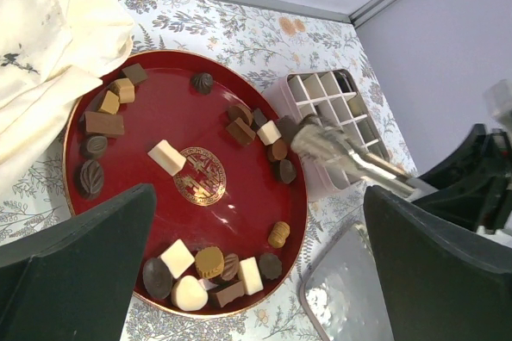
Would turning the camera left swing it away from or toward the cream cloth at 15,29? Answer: toward
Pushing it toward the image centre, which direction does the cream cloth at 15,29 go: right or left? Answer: right
